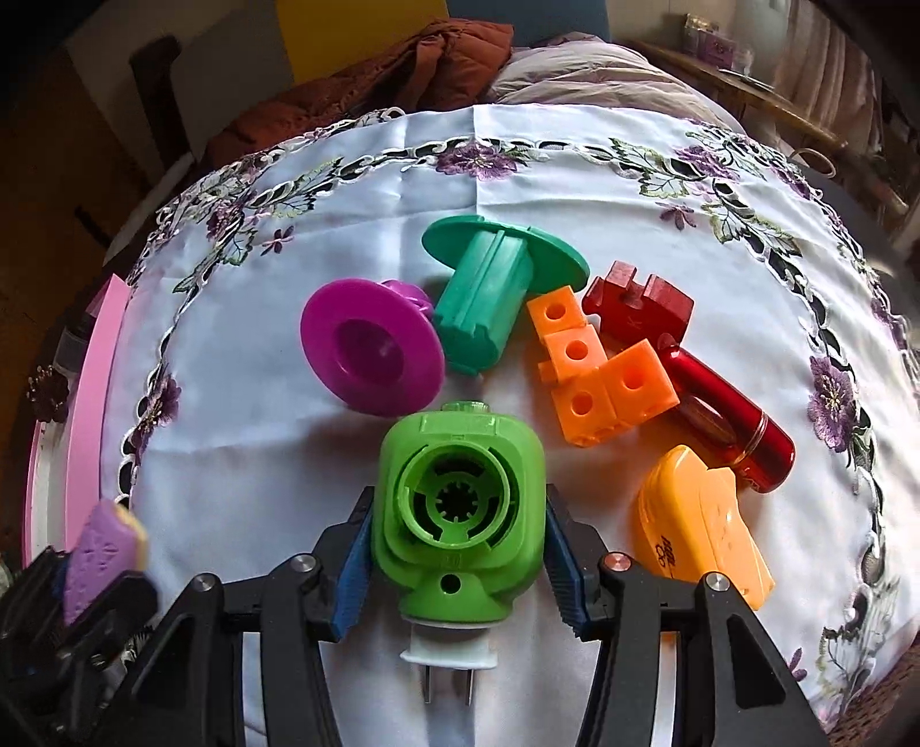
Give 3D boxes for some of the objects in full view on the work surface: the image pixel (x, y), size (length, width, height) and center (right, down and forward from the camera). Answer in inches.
1. orange cube block: [586, 415], [0.9, 0.7, 0.9], [1.7, 0.6, 4.5] in
2. orange cube block: [559, 310], [0.7, 0.7, 0.8], [1.5, -0.8, 5.4] in

